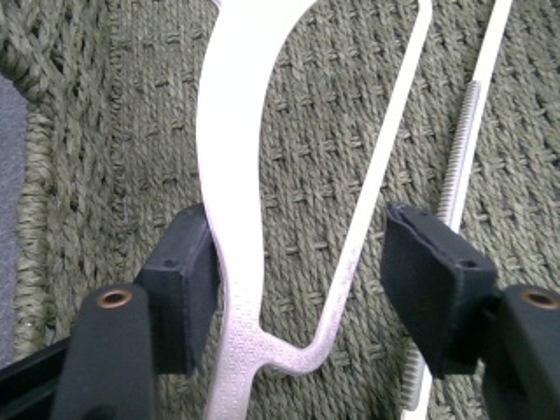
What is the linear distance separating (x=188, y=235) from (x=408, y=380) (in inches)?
4.69

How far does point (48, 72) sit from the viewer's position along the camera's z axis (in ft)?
0.370

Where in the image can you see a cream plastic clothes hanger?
(233, 175)

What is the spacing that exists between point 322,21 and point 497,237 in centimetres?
14.2

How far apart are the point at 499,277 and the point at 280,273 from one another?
0.097 metres

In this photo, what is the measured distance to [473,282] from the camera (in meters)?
0.071

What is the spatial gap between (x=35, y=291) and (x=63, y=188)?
0.121ft

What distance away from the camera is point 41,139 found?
107 mm

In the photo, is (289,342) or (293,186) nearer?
(289,342)

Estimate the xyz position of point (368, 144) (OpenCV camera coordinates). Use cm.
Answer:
(4.3, -3.2, 18.8)

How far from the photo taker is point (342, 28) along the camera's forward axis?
20.8 cm

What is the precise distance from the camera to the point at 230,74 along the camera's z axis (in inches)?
2.92

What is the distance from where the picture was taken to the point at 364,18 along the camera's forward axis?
211 millimetres

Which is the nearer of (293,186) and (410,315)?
(410,315)

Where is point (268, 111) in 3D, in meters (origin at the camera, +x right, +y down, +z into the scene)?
(-0.006, -0.050, 0.192)

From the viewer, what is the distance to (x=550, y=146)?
0.192 m

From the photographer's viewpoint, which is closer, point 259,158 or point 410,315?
point 410,315

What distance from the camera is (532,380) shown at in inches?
2.13
